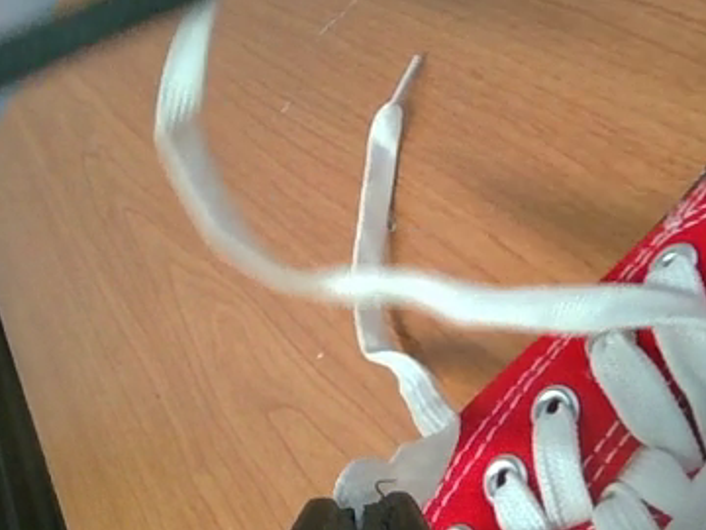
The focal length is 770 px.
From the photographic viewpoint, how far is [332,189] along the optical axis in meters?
0.278

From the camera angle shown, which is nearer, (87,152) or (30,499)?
(30,499)

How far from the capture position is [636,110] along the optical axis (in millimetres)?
196

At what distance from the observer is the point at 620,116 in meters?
0.199

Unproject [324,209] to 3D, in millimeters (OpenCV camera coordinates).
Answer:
(-10, -20, 279)

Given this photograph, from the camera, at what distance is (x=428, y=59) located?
25.9 centimetres

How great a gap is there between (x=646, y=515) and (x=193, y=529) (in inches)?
8.00

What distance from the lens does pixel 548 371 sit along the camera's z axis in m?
0.141

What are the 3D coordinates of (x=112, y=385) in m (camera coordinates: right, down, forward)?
(-0.111, 0.056, 0.355)

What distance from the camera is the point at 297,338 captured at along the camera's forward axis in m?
0.269

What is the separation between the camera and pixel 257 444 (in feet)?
0.880

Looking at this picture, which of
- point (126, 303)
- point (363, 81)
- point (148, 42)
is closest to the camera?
point (363, 81)

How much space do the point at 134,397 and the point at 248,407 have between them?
0.085 metres

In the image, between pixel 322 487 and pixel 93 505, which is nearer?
pixel 322 487

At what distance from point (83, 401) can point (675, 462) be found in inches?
12.35

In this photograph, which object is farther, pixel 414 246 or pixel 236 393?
pixel 236 393

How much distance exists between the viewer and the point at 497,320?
206mm

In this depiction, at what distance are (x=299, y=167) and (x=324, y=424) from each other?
10.2cm

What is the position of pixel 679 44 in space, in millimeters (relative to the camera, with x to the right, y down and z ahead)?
(82, -55, 192)

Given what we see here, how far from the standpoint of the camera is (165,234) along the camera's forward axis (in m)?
0.360

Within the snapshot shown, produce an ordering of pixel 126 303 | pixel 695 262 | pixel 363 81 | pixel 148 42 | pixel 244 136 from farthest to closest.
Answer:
1. pixel 148 42
2. pixel 126 303
3. pixel 244 136
4. pixel 363 81
5. pixel 695 262

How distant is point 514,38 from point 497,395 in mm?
128
